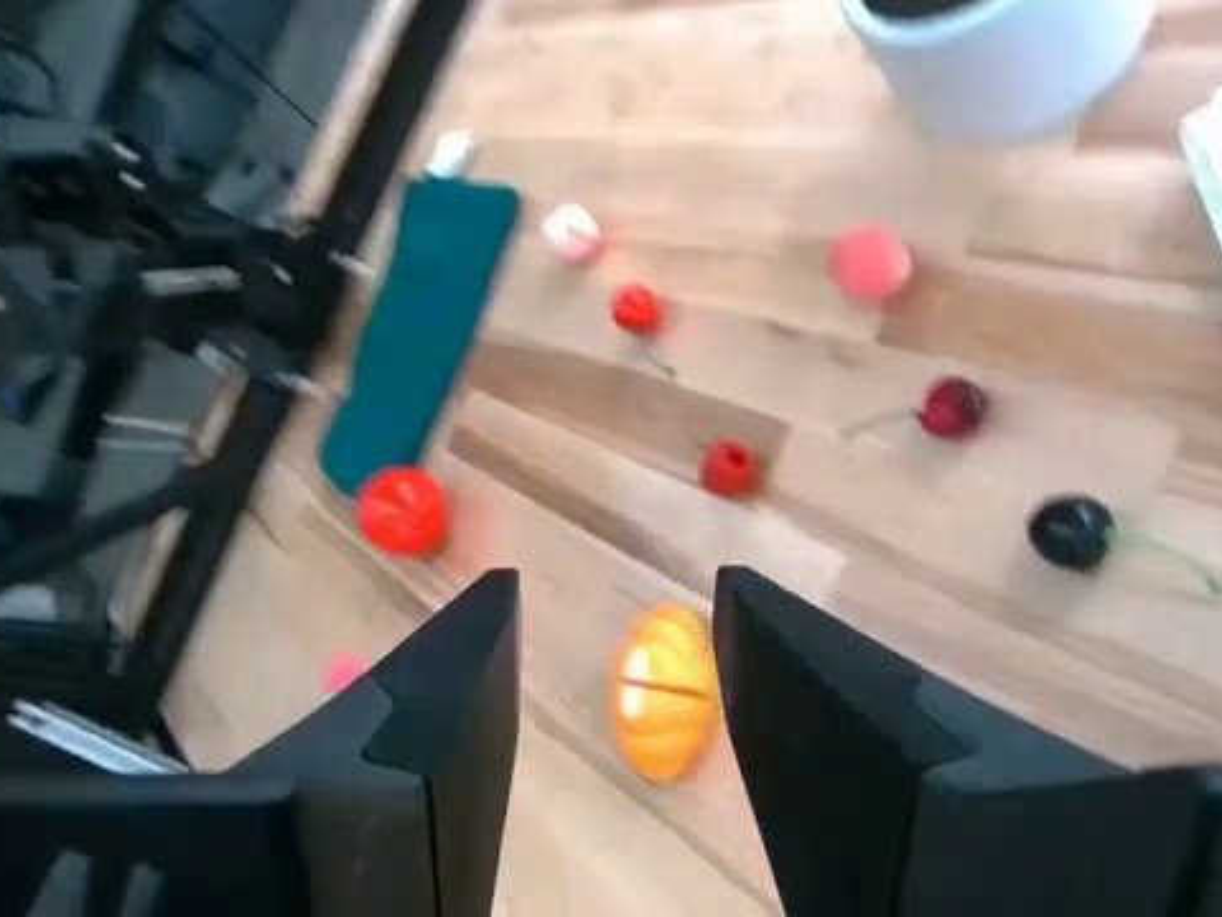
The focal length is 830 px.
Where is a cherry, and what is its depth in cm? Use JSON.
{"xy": [729, 469], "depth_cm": 36.4}
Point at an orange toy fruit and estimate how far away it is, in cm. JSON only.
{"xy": [663, 704], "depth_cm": 34.3}
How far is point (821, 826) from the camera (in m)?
0.074
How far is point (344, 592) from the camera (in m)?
0.566
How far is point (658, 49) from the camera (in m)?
0.505
